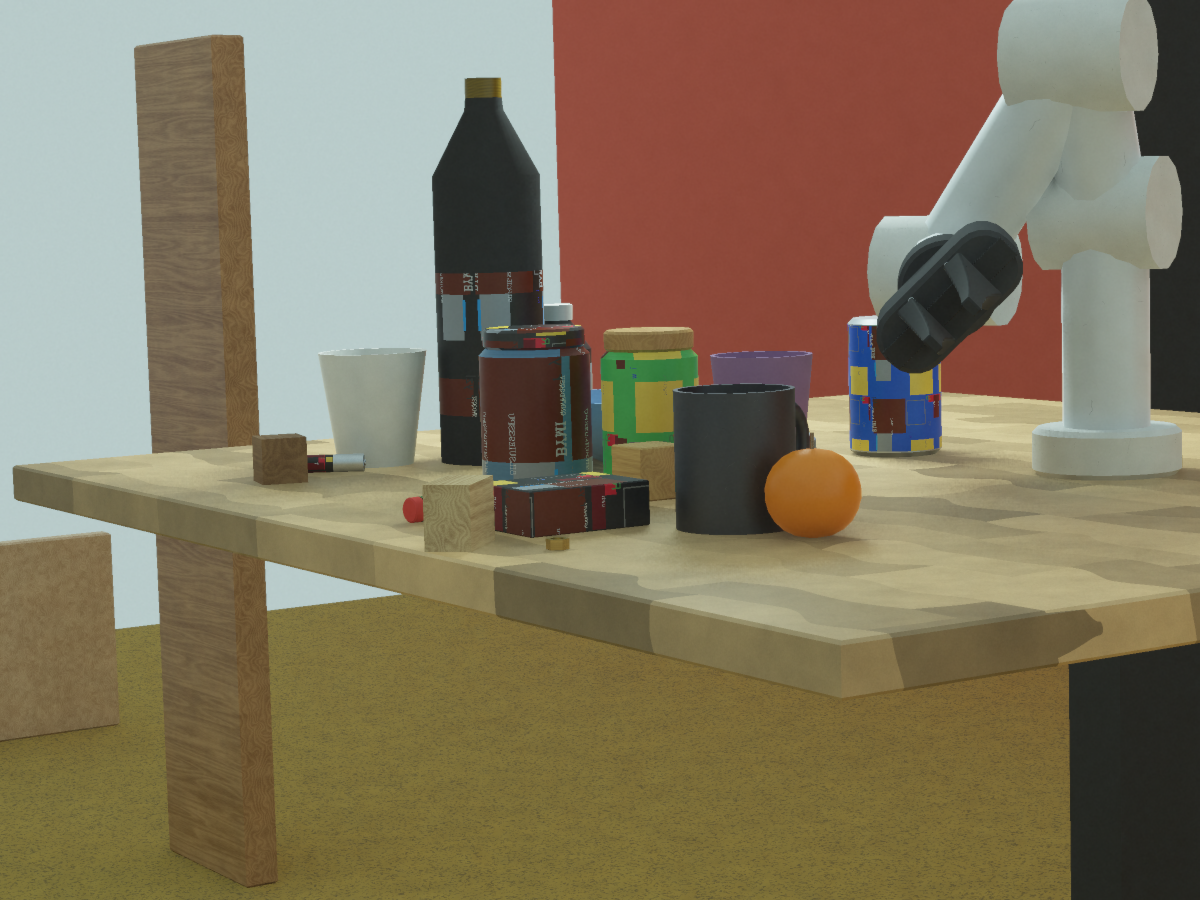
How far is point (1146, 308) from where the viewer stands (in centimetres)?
194.3

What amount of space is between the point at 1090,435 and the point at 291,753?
335.8cm

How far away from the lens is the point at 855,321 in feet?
6.97

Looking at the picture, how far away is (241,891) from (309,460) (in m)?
2.12

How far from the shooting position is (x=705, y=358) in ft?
22.48

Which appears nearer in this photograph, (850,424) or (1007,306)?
(1007,306)

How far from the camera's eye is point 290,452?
2.05 meters

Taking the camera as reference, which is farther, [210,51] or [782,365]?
[210,51]

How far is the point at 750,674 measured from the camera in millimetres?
1360

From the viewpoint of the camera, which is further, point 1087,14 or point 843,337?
point 843,337

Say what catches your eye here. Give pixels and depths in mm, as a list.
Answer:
- box [570, 504]: 1712 mm
- nut [557, 543]: 1638 mm

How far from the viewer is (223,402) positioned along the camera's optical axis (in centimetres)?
404.3

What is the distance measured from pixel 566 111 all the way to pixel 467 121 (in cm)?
518.0

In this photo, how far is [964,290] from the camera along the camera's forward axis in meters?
1.74

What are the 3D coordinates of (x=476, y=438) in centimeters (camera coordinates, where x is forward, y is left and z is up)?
(213.9, 9.9, 0.9)

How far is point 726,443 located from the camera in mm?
1681

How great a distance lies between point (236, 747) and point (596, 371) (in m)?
3.28

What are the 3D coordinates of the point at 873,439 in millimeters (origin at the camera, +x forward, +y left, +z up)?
(2118, -218, 8)
